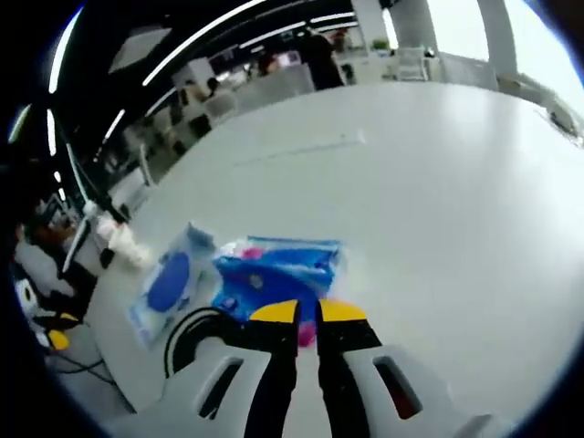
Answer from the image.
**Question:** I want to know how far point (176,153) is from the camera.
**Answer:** 137.5 inches.

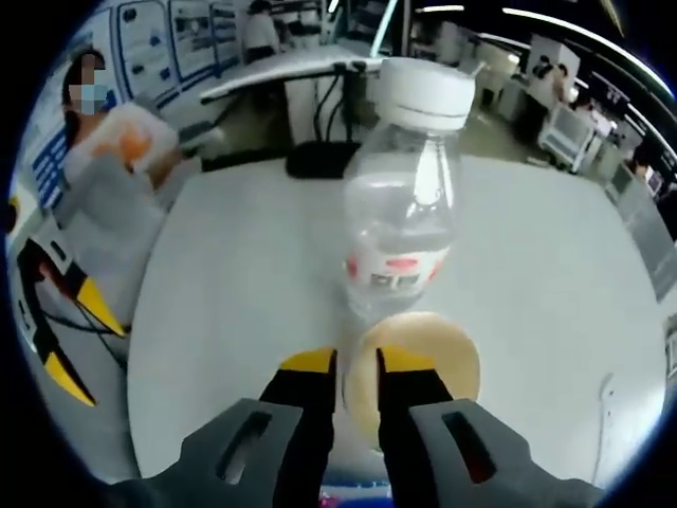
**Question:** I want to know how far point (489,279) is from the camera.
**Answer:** 7.9 inches.

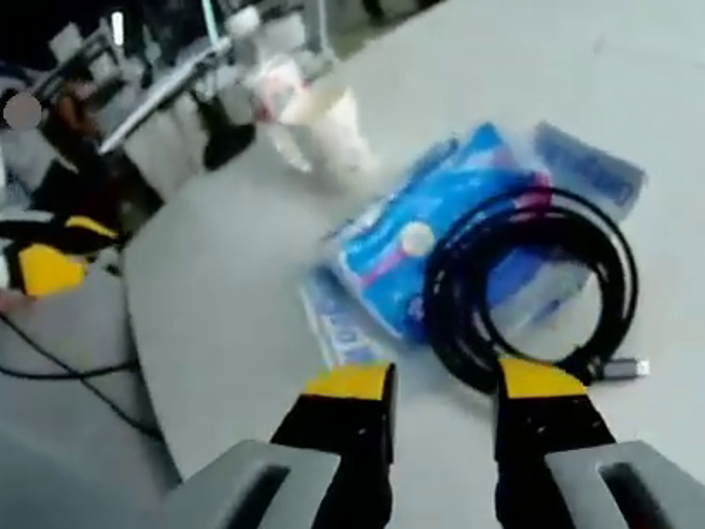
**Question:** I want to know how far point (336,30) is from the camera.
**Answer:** 148.4 inches.

